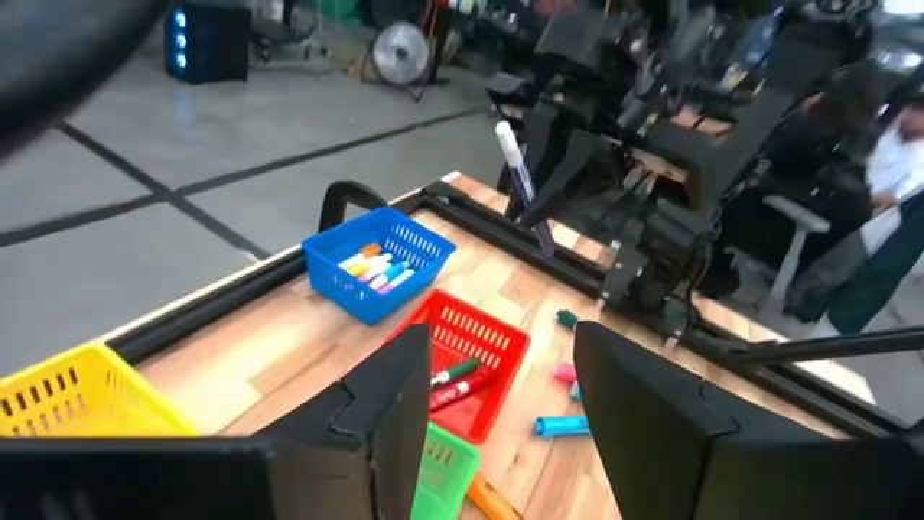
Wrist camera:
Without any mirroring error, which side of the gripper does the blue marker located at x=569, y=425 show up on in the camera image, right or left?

Right

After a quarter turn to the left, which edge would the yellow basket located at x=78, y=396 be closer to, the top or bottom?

Bottom

